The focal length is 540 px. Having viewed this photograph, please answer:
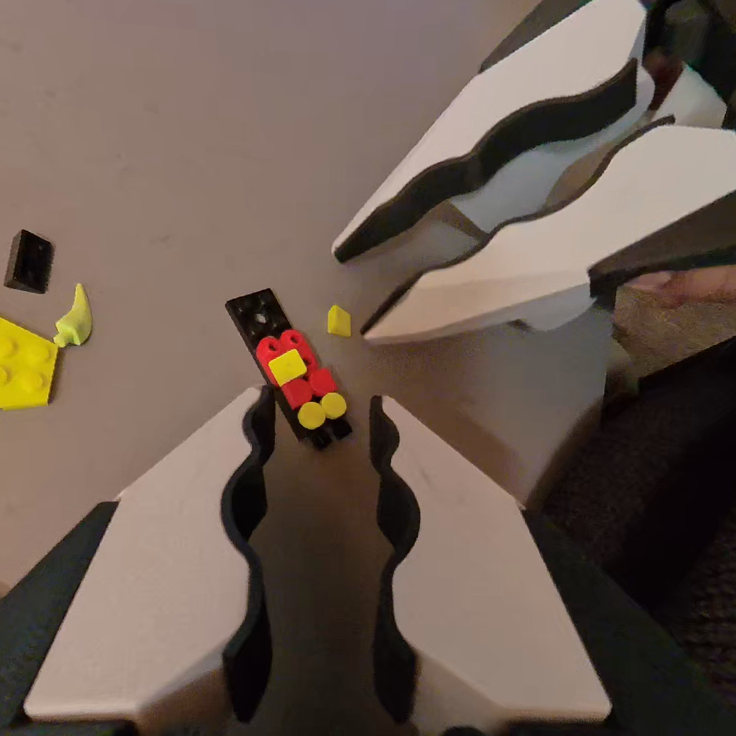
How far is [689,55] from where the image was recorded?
0.161 m

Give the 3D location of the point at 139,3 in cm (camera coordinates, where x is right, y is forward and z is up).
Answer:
(-8.1, 20.7, 12.4)

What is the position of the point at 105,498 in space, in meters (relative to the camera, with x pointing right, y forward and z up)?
(-0.068, 0.132, -0.034)

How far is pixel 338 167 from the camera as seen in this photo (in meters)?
0.219

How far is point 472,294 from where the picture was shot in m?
0.157

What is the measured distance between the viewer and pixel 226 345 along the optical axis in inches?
6.57

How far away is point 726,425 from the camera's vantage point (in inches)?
7.67

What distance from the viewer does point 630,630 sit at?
7.1cm

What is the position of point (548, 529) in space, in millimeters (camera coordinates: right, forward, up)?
(30, 89, -27)

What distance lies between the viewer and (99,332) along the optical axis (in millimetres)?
151

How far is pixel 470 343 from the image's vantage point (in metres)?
0.214

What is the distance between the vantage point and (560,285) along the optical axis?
0.148 m
